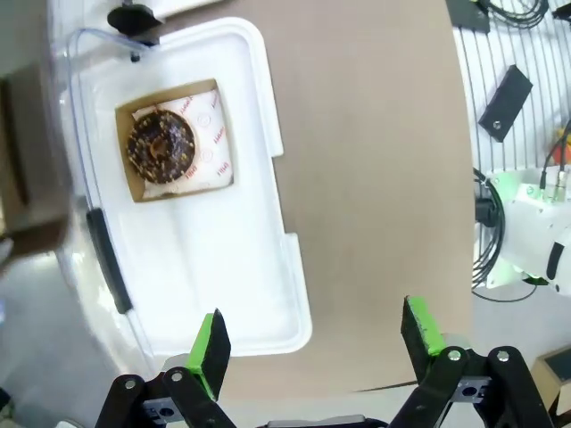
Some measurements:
point (210, 109) distance to camera	37.9 centimetres
point (375, 295) distance from viewpoint	43.9 centimetres
point (245, 191) camera range	40.6 centimetres
depth to point (477, 113)	49.6 centimetres
lens-to-point (226, 255) distance	43.2 centimetres
measured depth of point (75, 13)	34.1 centimetres
sensor-to-point (421, 15) distance	33.6 centimetres
